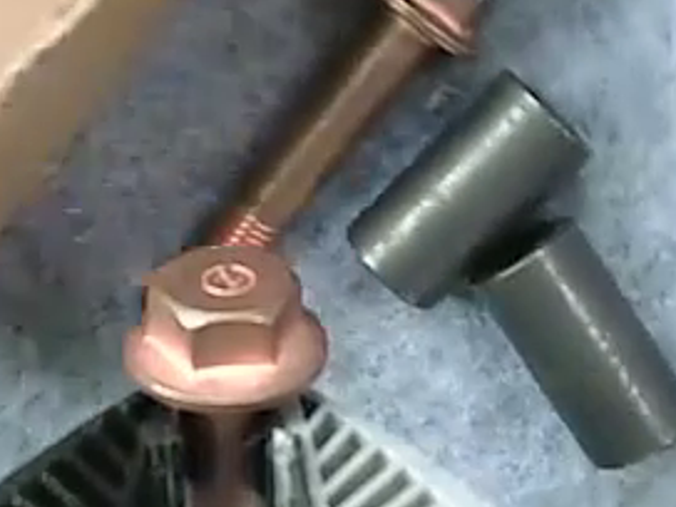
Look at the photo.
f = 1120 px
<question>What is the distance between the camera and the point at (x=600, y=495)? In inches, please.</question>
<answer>about 7.2 inches</answer>
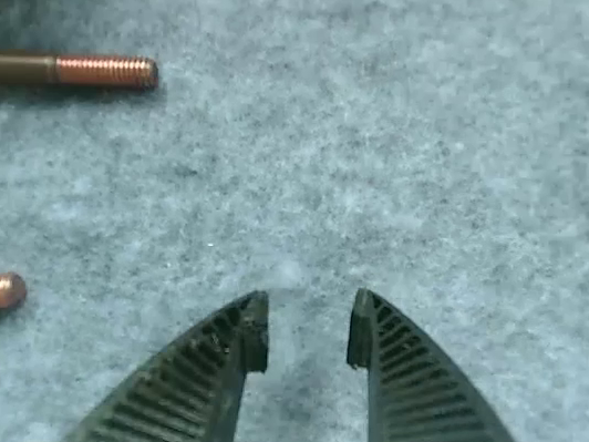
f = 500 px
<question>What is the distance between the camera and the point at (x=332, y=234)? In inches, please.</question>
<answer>about 5.5 inches</answer>
